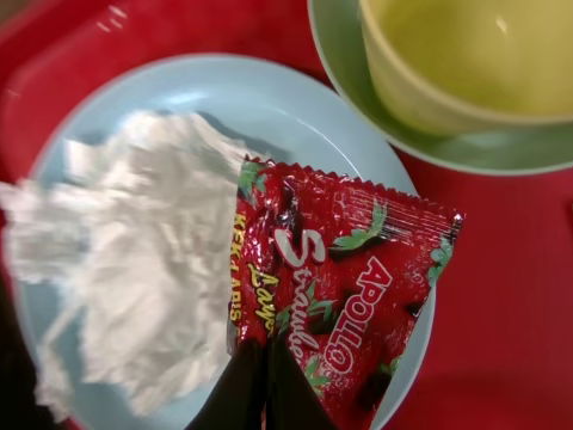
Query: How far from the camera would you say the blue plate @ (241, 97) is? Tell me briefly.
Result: The camera is 16.5 cm from the blue plate @ (241, 97).
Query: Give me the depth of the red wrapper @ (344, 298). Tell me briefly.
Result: About 9.1 cm from the camera.
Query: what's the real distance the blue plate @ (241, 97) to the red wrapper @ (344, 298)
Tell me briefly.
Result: Close to 10.7 cm.
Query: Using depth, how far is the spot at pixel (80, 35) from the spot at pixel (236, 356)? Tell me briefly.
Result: I get 18.5 cm.
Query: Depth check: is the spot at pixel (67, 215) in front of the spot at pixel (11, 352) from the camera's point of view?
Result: yes
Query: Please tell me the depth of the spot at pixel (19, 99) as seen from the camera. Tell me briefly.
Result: The depth is 19.3 cm.
